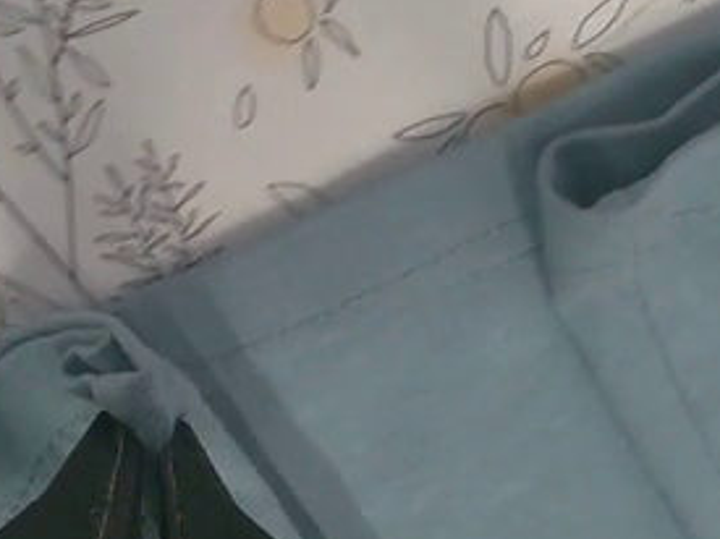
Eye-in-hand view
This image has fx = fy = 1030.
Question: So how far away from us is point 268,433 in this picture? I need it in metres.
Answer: ~0.174 metres

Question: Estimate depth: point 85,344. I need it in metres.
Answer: ~0.149 metres

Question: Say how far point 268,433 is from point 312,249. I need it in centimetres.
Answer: ~3.5 centimetres

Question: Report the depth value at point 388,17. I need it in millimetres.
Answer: ~146 millimetres

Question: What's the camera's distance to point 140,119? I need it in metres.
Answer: ~0.146 metres

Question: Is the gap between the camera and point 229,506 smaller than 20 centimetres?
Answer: yes

